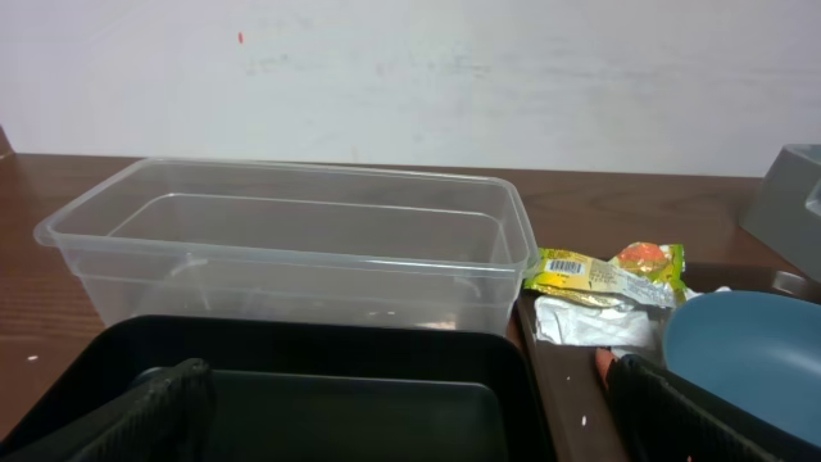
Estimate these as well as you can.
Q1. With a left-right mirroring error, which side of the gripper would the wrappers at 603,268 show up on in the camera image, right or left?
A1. Left

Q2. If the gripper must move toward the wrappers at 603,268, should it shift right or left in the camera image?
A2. Right

